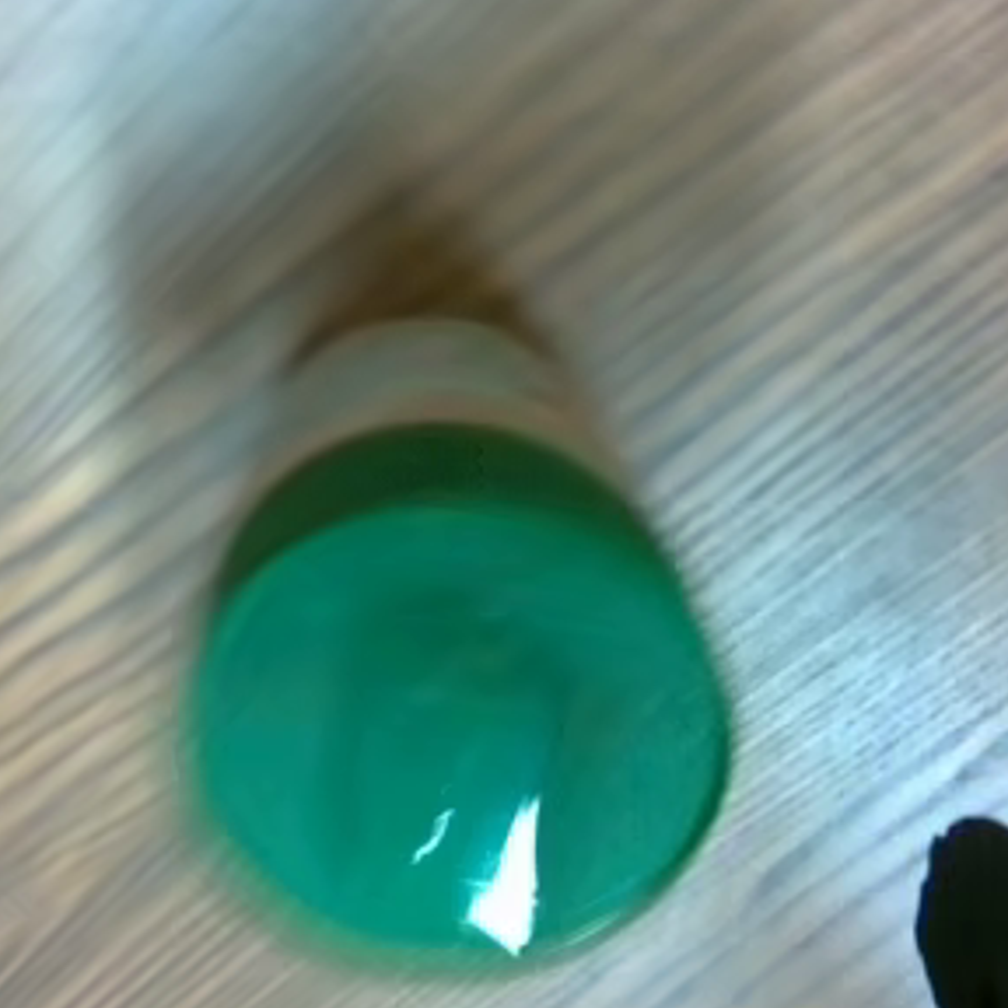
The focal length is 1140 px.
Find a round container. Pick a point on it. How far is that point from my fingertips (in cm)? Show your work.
Where the fingertips would meet: at (383, 871), depth ≈ 9.5 cm
Round container: at (460, 719), depth ≈ 12.5 cm
Forward = object depth - fingertip depth = 12.5 - 9.5 = 3.0 cm
Right of the fingertips ≈ 0.8 cm
Down from the fingertips ≈ -0.6 cm
Straight-line distance = sqrt(forward^2 + right^2 + down^2) = sqrt(3.0^2 + 0.8^2 + (-0.6)^2) = 3.2 cm
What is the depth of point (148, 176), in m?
0.19
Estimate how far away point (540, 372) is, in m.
0.19
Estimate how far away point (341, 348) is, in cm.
19.9
